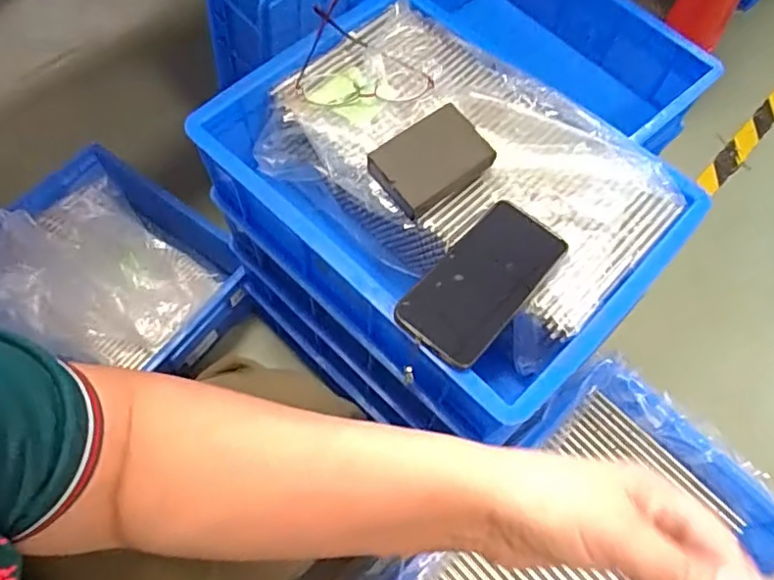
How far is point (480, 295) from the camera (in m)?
0.480
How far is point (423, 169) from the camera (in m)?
0.523
